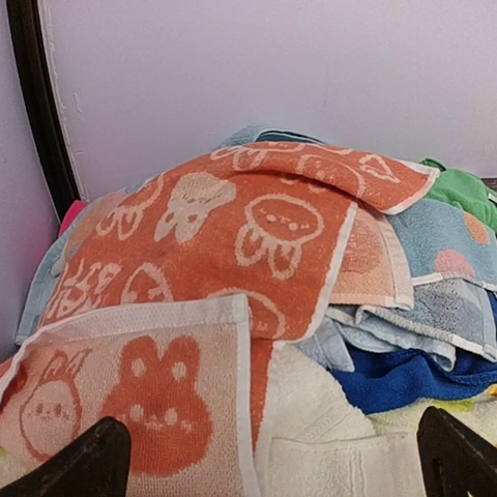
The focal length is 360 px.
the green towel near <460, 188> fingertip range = 393 millimeters
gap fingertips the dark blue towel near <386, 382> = 110 millimeters
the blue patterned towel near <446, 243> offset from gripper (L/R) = 137 millimeters right
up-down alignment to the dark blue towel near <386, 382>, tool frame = 53 millimeters down
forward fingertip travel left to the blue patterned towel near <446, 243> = 171 millimeters
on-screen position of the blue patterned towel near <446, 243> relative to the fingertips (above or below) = above
